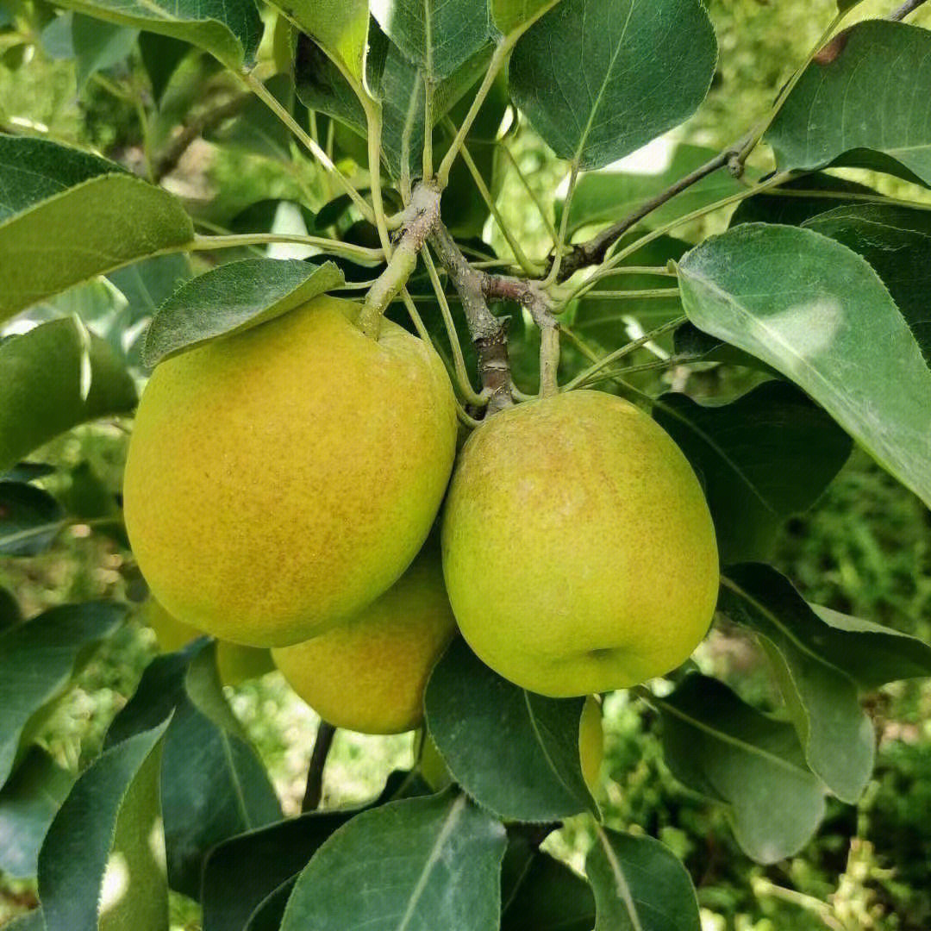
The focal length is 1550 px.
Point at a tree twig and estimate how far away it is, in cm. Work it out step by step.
Position in the image: (644, 210)
Edges: (559, 276), (748, 136)
Size in the image = √((748 - 559)² + (276 - 136)²) = 235 px
Actual size ≈ 6.7 cm
Distance from the camera = focal length · actual size / size in the image = 1550 · 6.7 / 235 = 44.2 cm
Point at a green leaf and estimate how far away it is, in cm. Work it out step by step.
Position in the image: (197, 761)
Edges: (175, 653), (199, 894)
Size in the image = √((199 - 175)² + (894 - 653)²) = 242 px
Actual size ≈ 7.6 cm
Distance from the camera = focal length · actual size / size in the image = 1550 · 7.6 / 242 = 48.7 cm
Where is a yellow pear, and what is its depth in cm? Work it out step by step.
Position in the image: (289, 472)
Edges: (163, 603), (415, 338)
Size in the image = √((415 - 163)² + (603 - 338)²) = 366 px
Actual size ≈ 8.1 cm
Distance from the camera = focal length · actual size / size in the image = 1550 · 8.1 / 366 = 34.3 cm
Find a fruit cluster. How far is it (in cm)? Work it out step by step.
Position in the image: (361, 502)
Edges: (128, 455), (715, 590)
Size in the image = √((715 - 128)² + (590 - 455)²) = 602 px
Actual size ≈ 13.6 cm
Distance from the camera = focal length · actual size / size in the image = 1550 · 13.6 / 602 = 35.0 cm
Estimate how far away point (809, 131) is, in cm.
39.8
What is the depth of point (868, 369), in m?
0.32
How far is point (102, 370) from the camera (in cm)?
44.2
